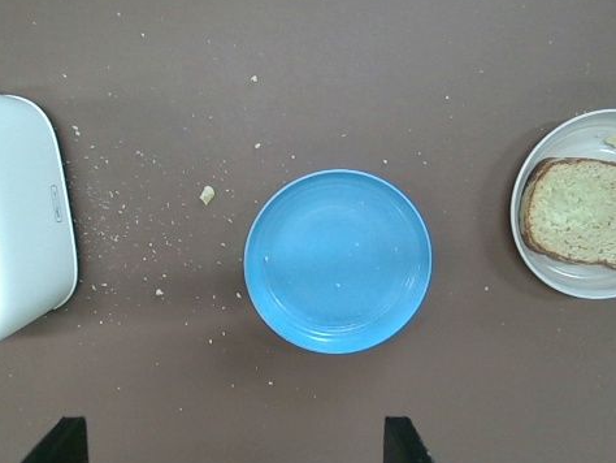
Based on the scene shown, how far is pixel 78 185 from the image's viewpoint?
0.527 meters

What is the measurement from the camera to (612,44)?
1.780 feet

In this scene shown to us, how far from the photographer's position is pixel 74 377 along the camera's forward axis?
1.827 feet

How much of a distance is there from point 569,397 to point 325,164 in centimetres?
38.8

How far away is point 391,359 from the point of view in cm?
57.7

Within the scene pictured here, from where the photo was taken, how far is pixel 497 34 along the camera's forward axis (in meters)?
0.533

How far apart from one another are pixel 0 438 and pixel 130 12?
50.7 centimetres

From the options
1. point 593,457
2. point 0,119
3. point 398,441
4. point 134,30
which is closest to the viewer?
point 398,441

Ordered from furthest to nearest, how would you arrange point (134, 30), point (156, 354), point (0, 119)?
point (156, 354) → point (134, 30) → point (0, 119)

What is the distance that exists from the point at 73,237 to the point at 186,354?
17.9cm

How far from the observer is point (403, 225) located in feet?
1.777

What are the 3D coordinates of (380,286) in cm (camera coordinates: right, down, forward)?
(7.8, 6.0, 55.6)

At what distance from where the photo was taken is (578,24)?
0.537m

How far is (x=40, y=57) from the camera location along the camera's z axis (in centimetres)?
50.6

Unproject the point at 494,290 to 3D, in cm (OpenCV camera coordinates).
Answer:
(20.5, 6.6, 57.2)

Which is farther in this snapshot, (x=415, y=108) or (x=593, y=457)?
(x=593, y=457)

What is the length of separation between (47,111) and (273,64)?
0.245 meters

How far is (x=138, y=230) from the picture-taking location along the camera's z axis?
0.538m

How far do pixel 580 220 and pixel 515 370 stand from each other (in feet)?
0.593

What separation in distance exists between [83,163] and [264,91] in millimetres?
208

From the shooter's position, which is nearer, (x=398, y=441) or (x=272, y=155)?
(x=398, y=441)

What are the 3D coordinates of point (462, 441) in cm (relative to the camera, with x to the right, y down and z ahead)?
(17.9, 24.5, 59.6)

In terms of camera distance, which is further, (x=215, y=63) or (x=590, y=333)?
(x=590, y=333)
